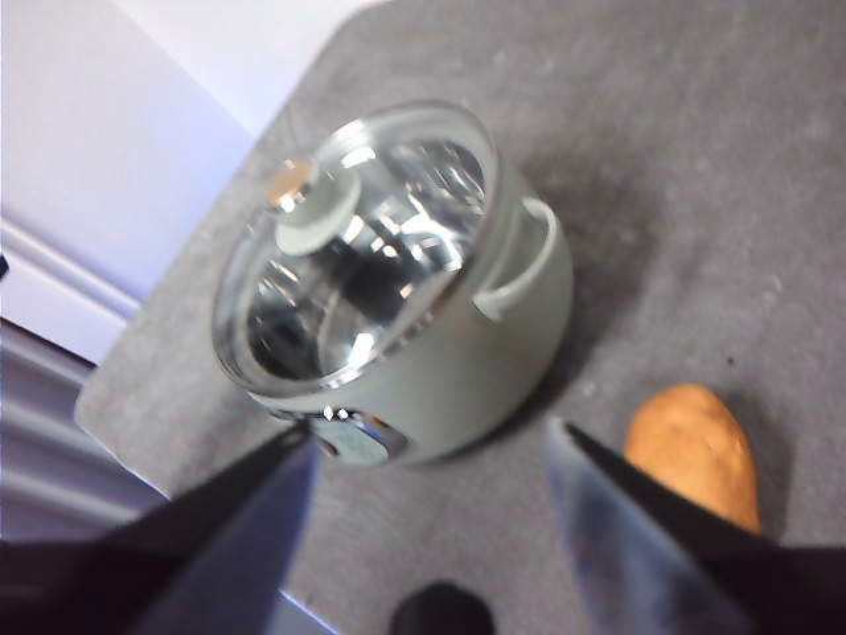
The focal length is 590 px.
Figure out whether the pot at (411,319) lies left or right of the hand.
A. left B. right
A. left
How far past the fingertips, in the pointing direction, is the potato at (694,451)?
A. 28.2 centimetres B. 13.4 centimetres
B. 13.4 centimetres
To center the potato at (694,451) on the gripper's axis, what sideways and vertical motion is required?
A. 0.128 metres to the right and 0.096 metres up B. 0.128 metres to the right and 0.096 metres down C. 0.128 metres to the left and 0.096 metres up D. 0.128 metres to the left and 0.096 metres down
B. 0.128 metres to the right and 0.096 metres down
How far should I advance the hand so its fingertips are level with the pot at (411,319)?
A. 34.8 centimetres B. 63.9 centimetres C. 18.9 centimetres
C. 18.9 centimetres
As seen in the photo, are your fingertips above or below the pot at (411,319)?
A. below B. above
A. below
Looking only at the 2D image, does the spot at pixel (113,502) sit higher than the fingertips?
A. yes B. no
B. no
